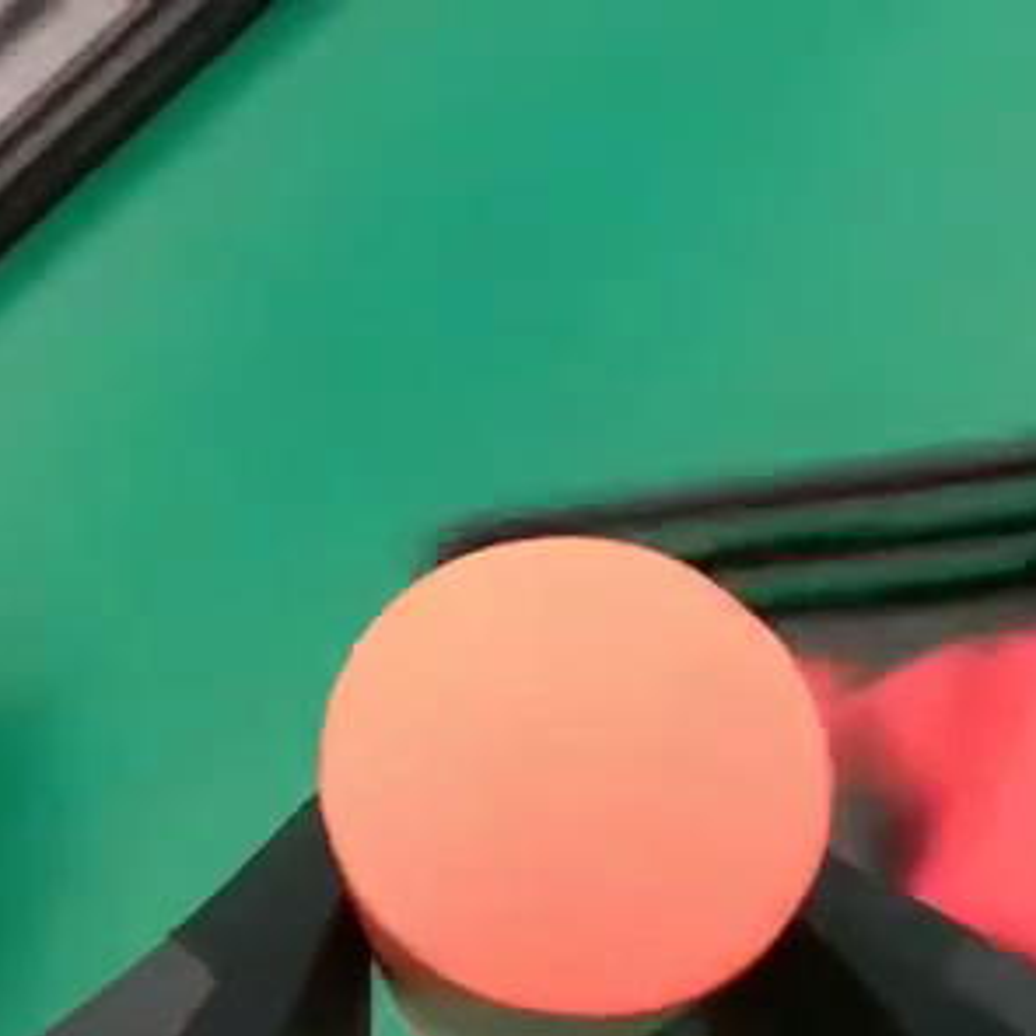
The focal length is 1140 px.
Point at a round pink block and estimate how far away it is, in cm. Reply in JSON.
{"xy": [579, 778], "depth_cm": 7.0}
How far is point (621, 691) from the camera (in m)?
0.073
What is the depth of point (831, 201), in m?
0.307
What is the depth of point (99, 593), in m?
0.309
